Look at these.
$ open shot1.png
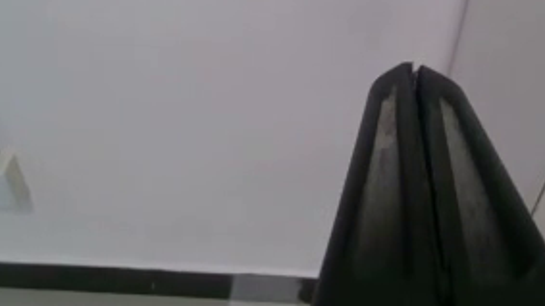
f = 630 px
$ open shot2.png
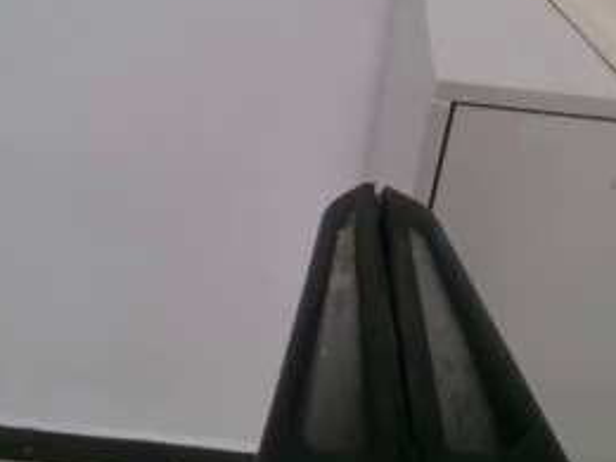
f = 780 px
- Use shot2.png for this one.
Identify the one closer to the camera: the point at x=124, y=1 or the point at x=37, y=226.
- the point at x=124, y=1
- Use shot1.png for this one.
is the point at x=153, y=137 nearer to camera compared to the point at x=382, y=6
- no
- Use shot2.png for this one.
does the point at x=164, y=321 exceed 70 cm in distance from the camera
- yes
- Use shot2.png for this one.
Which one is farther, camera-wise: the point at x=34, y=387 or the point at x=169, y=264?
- the point at x=34, y=387
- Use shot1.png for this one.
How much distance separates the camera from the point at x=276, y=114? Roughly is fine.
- 80 cm
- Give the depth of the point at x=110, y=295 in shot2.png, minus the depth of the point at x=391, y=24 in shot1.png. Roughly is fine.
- 18 cm
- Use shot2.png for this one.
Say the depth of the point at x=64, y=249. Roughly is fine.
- 83 cm
